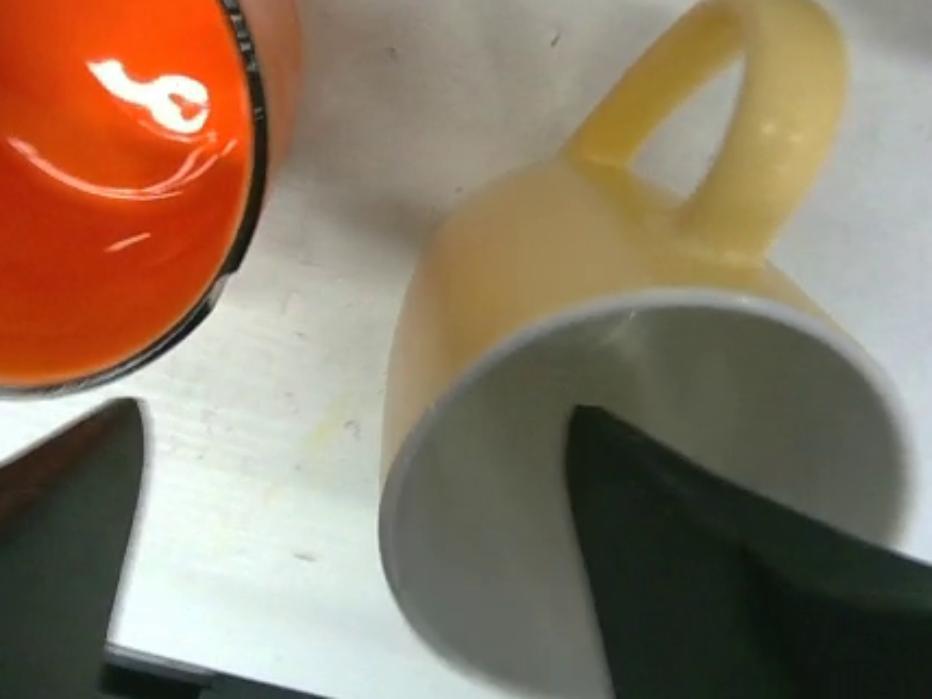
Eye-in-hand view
<question>To spot the handle seen at x=776, y=146 near the end of an edge-to-edge sweep of the photo, should the sweep begin at the right or left edge?</question>
<answer>left</answer>
<question>Which side of the handle seen at x=776, y=146 do I put my fingers on to slide it farther from the gripper, left or right, in the camera view?</question>
<answer>left</answer>
